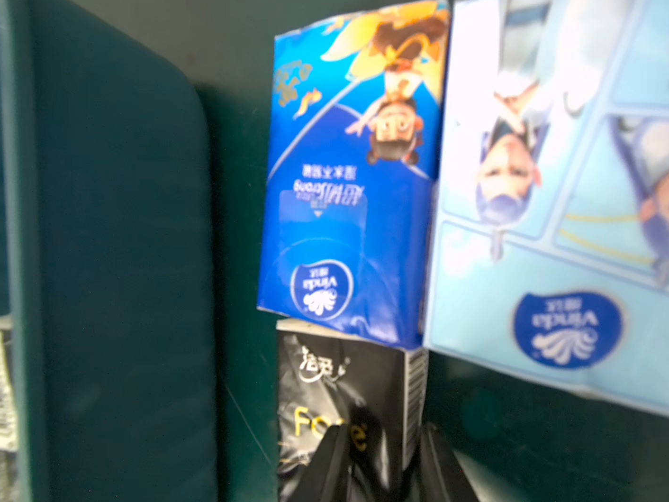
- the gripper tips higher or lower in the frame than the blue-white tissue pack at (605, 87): lower
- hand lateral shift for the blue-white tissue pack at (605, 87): right by 4.3 cm
